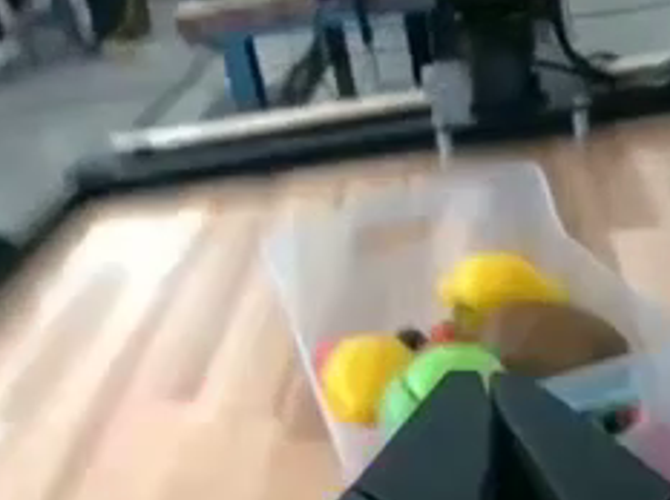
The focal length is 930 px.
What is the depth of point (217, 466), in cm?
40.3
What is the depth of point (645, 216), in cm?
55.8
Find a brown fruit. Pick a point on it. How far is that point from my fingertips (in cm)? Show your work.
Where the fingertips would meet: at (502, 422), depth ~ 11.0 cm
Brown fruit: at (544, 337), depth ~ 36.5 cm
Forward = object depth - fingertip depth = 36.5 - 11.0 = 25.5 cm
Right of the fingertips ~ 4.0 cm
Down from the fingertips ~ 1.2 cm
Total distance = sqrt(forward**2 + right**2 + down**2) = sqrt(25.5**2 + 4.0**2 + 1.2**2) = 25.8 cm
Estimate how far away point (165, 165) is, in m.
0.779
